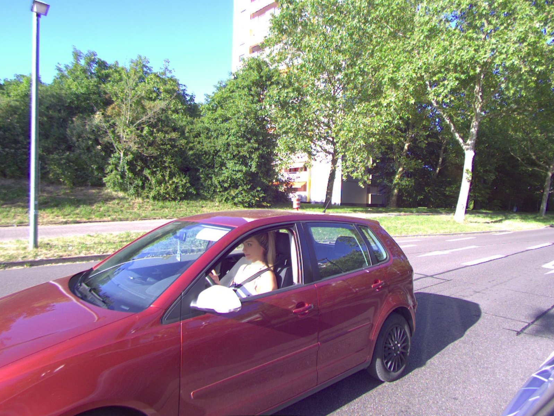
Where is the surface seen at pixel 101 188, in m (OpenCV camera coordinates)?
(-9.84, -1.08, 19.03)

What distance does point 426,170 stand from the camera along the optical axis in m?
40.1

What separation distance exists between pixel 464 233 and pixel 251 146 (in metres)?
13.4

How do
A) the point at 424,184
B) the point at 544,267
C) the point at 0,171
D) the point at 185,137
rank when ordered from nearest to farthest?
the point at 544,267
the point at 0,171
the point at 185,137
the point at 424,184

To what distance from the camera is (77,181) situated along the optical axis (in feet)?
60.9

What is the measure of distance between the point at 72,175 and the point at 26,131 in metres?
3.70

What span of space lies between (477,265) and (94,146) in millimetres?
19307

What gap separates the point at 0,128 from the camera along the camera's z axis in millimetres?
17985

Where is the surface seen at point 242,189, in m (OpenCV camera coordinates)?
(-2.30, -1.17, 22.49)

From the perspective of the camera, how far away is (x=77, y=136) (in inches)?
752

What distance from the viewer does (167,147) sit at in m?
20.4

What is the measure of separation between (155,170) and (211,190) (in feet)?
11.6

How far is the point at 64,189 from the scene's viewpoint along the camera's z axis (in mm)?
17624

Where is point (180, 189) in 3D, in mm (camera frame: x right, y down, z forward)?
(-5716, -1086, 20241)

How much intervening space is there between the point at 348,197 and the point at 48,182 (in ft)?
117

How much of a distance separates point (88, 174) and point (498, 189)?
2120 inches

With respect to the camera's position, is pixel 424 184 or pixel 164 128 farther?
pixel 424 184

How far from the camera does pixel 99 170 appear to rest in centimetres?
1916

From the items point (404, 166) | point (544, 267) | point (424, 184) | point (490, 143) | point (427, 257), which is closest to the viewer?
point (544, 267)

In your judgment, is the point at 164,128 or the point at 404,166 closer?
the point at 164,128

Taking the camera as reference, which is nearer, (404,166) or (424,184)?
(404,166)

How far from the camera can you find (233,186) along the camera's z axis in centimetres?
2236

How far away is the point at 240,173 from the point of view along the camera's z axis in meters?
21.7
